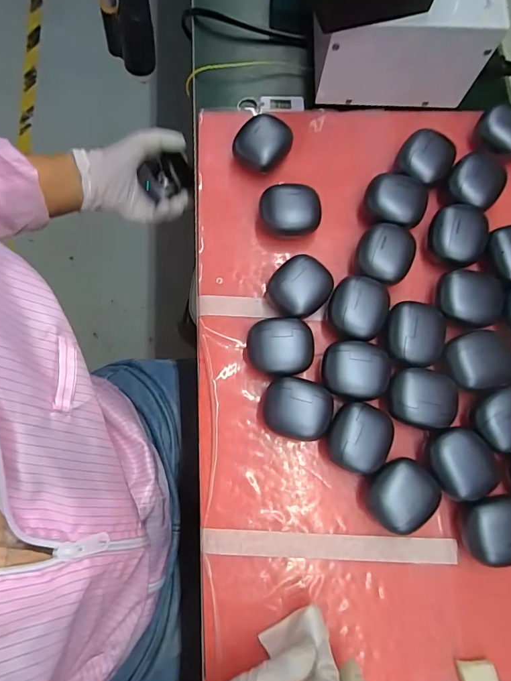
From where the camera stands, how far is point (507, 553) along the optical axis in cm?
30.1

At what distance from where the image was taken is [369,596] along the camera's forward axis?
1.017 feet

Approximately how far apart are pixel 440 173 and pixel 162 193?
11.69 inches

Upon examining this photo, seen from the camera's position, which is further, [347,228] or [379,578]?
[347,228]

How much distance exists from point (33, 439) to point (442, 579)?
327 millimetres

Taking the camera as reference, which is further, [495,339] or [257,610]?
[495,339]

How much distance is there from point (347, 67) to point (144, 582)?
20.04 inches

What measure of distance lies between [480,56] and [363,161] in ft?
0.42

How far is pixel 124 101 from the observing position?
1.94 m

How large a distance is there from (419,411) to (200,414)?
0.605ft

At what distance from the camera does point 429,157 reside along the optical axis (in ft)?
1.30

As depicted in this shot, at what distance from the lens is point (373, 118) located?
0.44m

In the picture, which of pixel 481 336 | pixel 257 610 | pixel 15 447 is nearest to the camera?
pixel 15 447

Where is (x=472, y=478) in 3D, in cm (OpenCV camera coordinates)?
(17.1, 11.1, 31.8)

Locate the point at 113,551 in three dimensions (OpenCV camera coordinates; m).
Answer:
(-0.091, 0.136, 0.239)

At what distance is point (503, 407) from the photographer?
13.19 inches

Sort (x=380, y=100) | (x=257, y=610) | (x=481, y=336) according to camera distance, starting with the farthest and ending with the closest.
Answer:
(x=380, y=100) > (x=481, y=336) > (x=257, y=610)

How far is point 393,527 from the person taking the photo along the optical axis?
0.31m

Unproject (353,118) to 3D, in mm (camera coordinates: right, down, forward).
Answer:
(102, -233, 441)

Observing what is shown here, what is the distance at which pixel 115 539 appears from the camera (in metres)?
0.24

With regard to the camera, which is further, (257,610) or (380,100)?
(380,100)

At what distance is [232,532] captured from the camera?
317 millimetres

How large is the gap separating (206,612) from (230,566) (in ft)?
0.13
